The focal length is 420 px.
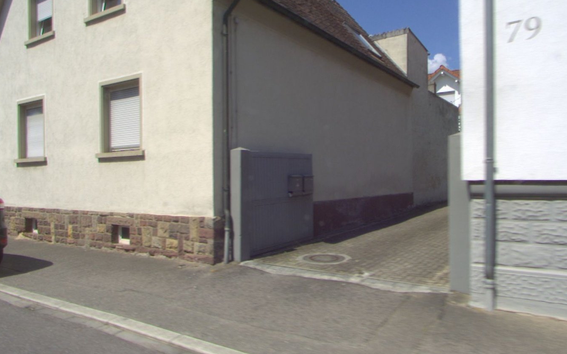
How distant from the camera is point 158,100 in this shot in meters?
7.76

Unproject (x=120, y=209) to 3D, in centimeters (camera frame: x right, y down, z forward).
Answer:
(-325, 63, 839)

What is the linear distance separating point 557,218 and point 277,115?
5426 mm

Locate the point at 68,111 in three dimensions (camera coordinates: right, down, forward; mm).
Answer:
(-4824, -1416, 9463)

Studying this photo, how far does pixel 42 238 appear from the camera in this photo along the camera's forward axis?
10.1 metres

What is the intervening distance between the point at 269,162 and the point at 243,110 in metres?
1.06

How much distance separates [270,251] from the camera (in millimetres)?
7793

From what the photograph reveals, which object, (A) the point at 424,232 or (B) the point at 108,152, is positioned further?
(A) the point at 424,232

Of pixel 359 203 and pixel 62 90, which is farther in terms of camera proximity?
pixel 359 203

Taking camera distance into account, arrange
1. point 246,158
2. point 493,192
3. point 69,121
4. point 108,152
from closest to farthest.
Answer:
point 493,192 → point 246,158 → point 108,152 → point 69,121

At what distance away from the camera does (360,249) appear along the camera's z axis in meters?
7.99

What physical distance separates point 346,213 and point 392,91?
509 centimetres

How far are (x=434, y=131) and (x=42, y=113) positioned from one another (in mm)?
14547

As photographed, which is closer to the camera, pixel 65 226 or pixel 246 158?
pixel 246 158

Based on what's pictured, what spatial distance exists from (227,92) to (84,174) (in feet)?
13.7

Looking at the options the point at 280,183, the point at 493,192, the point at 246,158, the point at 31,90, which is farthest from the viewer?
the point at 31,90

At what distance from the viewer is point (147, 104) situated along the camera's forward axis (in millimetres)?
7932

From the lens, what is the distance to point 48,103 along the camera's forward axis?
9953 mm

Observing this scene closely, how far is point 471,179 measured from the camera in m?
4.57

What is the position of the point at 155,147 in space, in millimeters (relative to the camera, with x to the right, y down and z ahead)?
(-2386, -537, 7804)

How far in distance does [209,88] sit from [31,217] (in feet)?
21.1

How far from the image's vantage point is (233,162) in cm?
707

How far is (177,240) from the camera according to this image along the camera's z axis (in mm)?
7422
